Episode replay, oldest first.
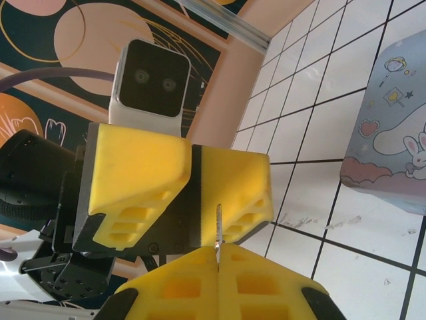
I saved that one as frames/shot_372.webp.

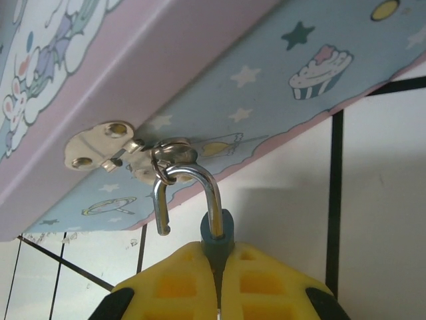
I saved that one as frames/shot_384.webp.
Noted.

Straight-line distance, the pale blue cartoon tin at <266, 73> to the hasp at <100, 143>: 4.4cm.
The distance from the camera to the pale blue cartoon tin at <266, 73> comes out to 6.3cm.
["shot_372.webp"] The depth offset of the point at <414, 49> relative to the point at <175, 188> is 10.9cm.
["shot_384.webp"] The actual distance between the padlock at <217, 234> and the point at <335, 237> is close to 3.9cm.
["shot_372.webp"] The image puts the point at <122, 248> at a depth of 12.9cm.
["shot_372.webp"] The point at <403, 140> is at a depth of 17.7cm.
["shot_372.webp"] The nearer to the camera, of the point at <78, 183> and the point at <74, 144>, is the point at <78, 183>.
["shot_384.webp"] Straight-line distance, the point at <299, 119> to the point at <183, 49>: 5.3cm.
